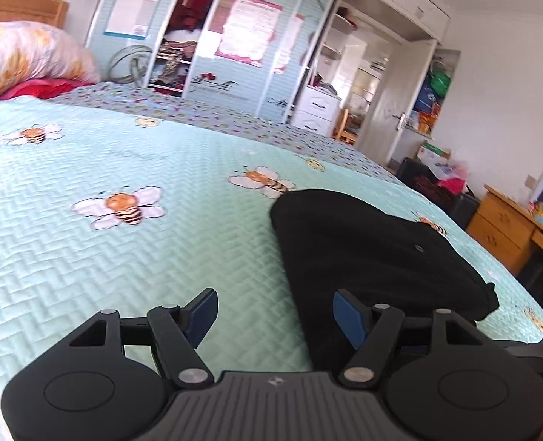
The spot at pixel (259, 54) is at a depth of 209 centimetres.
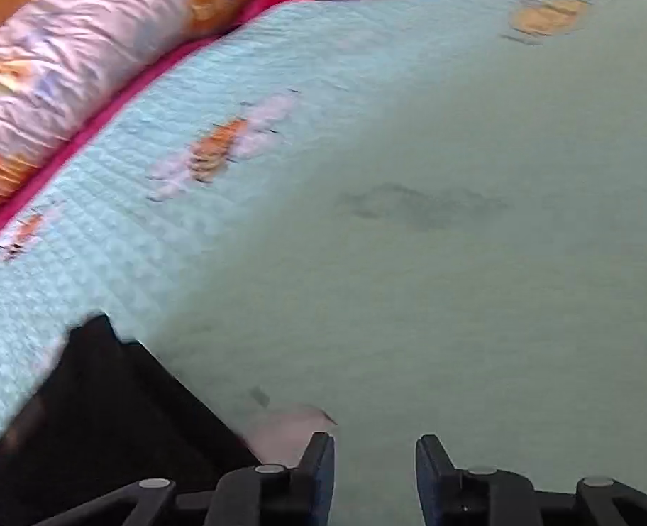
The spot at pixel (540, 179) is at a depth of 30 centimetres.
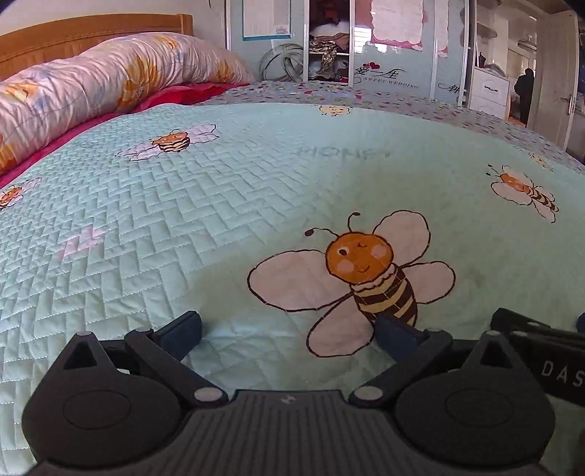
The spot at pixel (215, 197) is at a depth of 23 centimetres.
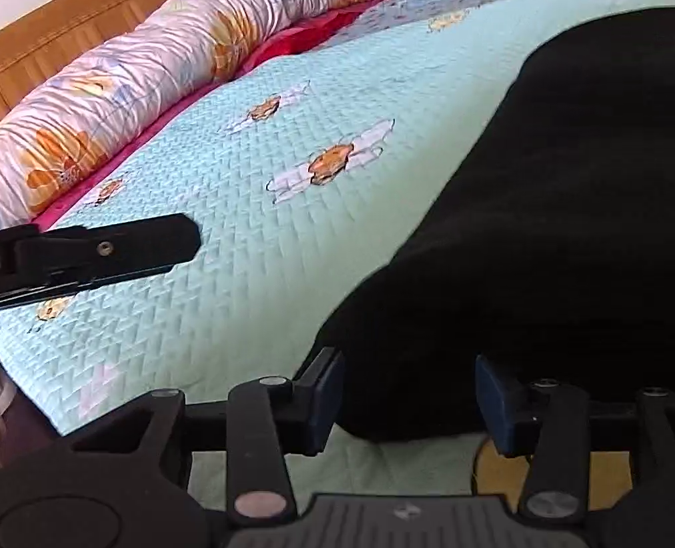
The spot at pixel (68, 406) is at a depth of 35 centimetres.
